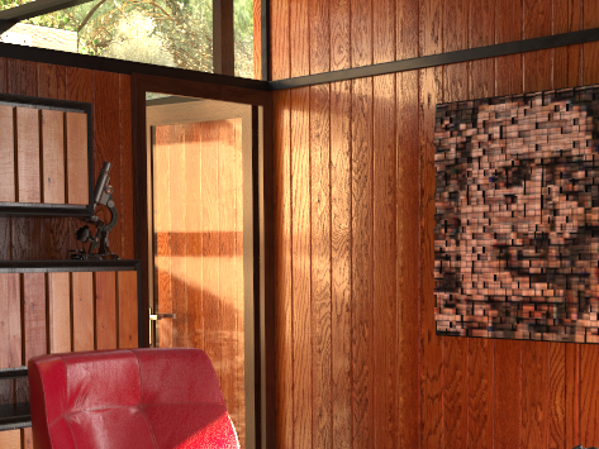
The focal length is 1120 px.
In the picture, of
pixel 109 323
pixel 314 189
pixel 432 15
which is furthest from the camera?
pixel 314 189

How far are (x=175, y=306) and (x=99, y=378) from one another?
2.19 metres

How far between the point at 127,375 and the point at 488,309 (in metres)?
1.51

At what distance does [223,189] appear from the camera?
5.06 meters

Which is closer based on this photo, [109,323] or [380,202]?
[109,323]

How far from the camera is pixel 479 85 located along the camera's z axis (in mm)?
4175

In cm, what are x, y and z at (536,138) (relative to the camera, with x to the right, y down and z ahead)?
(82, -30, 392)

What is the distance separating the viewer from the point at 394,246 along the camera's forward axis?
175 inches

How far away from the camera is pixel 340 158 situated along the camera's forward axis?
15.3 ft

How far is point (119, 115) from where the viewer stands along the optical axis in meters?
4.40

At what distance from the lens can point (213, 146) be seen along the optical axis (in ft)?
16.7

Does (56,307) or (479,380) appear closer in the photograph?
(56,307)

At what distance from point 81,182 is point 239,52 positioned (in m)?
1.25

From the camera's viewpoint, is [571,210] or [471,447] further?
[471,447]

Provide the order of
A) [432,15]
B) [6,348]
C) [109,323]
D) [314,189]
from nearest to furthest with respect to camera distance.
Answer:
[6,348]
[109,323]
[432,15]
[314,189]

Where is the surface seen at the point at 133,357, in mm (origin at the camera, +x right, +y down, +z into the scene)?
(-460, 369, 3109)

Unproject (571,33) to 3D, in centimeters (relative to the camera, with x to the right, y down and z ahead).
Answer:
(93, -65, 388)

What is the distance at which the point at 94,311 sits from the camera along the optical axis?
3.92m

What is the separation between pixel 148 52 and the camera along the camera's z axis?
4.54 metres

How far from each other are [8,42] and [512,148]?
1.83 meters

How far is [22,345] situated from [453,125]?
5.67 feet

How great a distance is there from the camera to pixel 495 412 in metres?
4.08

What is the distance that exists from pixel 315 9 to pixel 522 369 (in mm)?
1776
